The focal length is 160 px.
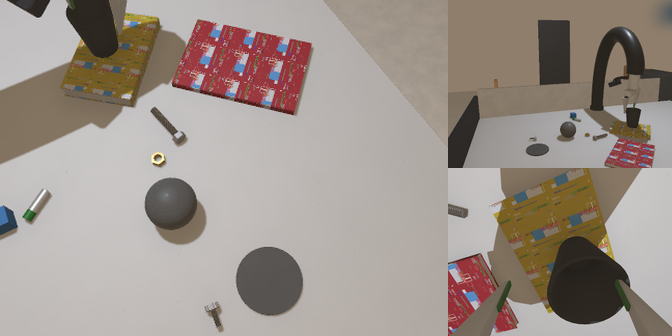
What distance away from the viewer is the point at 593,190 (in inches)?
7.06

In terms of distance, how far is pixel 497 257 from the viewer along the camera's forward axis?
0.233m

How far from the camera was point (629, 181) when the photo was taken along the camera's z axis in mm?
198

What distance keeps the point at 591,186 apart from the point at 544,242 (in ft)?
0.289

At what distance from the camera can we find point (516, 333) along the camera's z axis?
295 millimetres

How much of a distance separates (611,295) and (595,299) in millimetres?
18

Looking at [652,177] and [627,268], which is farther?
[627,268]

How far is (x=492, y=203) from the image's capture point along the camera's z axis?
0.203 m

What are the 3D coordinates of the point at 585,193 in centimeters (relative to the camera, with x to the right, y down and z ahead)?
(3.0, -6.8, 18.0)

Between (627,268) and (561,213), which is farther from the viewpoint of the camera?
(627,268)

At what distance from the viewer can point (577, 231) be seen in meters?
0.198

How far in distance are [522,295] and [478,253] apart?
0.319 feet

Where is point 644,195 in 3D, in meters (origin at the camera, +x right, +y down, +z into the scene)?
(0.112, -0.075, 0.205)

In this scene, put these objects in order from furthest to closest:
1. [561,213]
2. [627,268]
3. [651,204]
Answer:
[627,268] → [651,204] → [561,213]

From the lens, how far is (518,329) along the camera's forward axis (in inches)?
11.43

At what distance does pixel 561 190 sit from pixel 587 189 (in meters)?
0.030

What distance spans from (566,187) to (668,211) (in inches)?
5.80

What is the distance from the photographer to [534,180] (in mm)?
194

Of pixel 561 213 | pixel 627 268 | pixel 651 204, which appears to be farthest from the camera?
pixel 627 268

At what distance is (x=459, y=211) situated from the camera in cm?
19.3

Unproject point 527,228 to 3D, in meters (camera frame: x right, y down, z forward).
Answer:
(-0.040, -0.029, 0.194)

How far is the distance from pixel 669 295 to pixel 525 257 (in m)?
0.254
